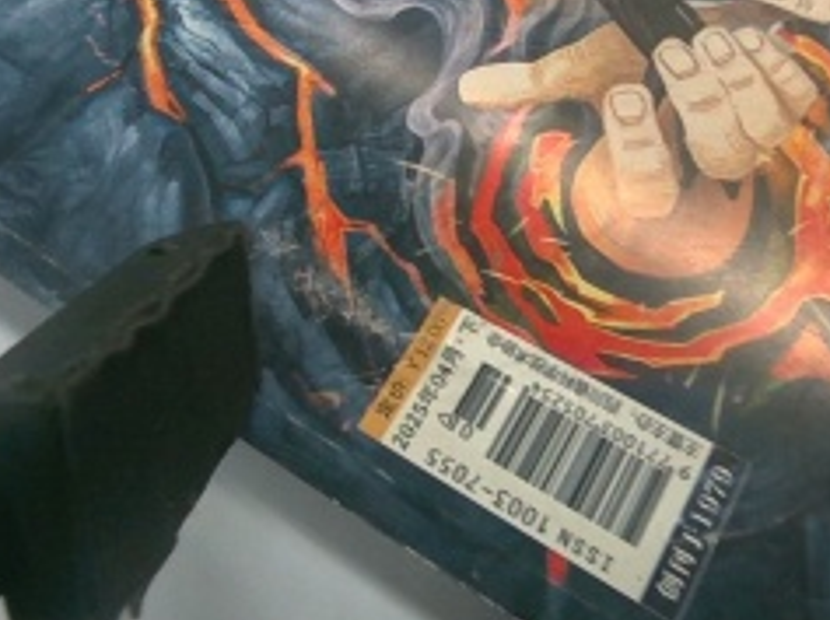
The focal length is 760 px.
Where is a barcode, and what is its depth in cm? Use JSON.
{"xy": [558, 450], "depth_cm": 8.6}
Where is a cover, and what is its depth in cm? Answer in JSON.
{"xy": [313, 54], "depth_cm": 10.8}
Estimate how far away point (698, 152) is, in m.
0.10
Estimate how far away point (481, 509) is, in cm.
8.4
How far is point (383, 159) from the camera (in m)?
0.10
